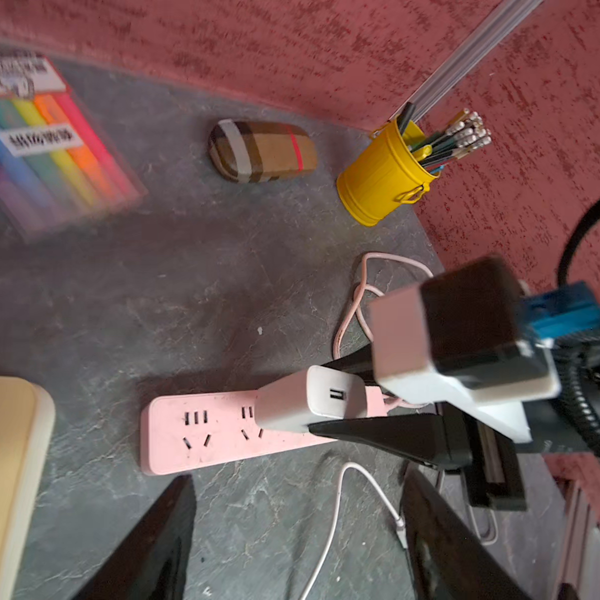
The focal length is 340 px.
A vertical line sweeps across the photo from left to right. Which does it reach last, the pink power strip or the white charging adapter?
The white charging adapter
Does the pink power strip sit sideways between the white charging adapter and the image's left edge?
Yes
